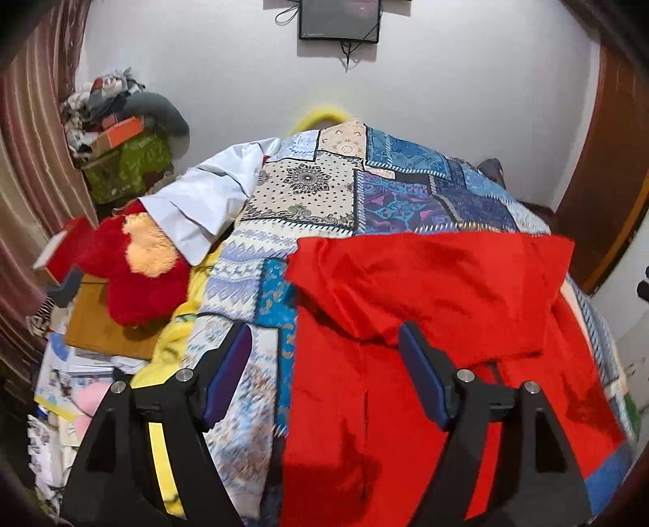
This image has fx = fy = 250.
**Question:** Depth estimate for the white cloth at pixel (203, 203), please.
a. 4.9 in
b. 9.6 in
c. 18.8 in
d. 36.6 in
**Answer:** c

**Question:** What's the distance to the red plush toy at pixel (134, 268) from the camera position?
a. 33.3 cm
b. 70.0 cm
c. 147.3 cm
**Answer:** a

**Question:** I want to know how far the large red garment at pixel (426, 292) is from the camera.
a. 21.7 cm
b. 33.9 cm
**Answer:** b

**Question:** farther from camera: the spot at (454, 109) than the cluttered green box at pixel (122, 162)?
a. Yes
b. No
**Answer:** a

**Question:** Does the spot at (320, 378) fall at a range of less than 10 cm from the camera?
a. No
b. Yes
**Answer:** a

